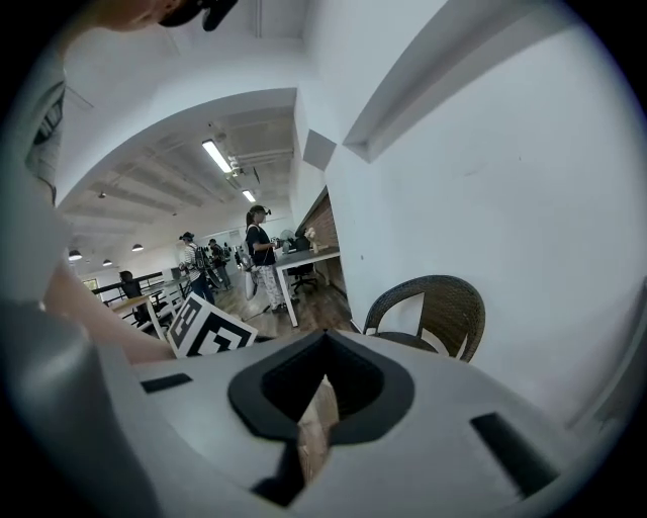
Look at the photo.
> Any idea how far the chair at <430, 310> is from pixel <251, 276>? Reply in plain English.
Between the chair at <430, 310> and pixel <251, 276>, the distance is 191.3 cm.
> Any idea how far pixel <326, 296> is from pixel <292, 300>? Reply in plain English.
Between pixel <326, 296> and pixel <292, 300>, the distance is 53.9 cm.
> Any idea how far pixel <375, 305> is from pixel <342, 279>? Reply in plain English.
Between pixel <375, 305> and pixel <342, 279>, the distance is 134.8 cm.
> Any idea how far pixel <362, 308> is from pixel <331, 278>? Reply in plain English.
Between pixel <362, 308> and pixel <331, 278>, the distance is 165.5 cm.
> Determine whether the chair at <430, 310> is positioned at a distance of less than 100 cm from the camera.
yes
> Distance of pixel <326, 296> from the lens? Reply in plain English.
The camera is separated from pixel <326, 296> by 238.4 cm.
